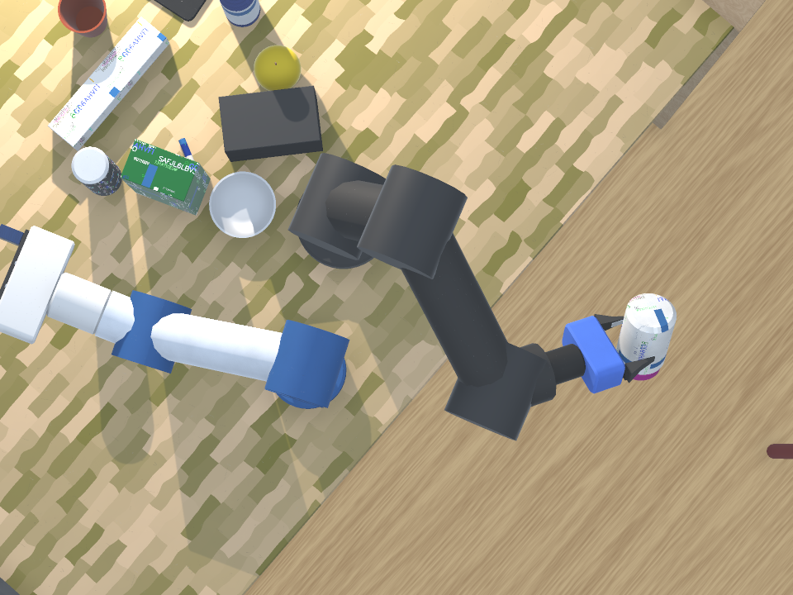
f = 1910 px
For this image, determine the depth of the box at (270, 123). Report lengths in m. Number only. 2.73
depth from camera for the bowl at (242, 204)
Report lengths in m. Number only. 2.81
Distance from camera to the can at (97, 171): does it exceed 2 m? Yes.
What's the camera's distance to the spot at pixel (498, 449) in m? Number only. 3.65
What's the distance from my viewpoint to the spot at pixel (362, 64) in m? Number only. 2.83
How far is the spot at pixel (255, 216) from where the picture was taken in m? Number only. 2.81
What's the distance to the spot at pixel (254, 69) from the camera position in m? Number only. 2.79
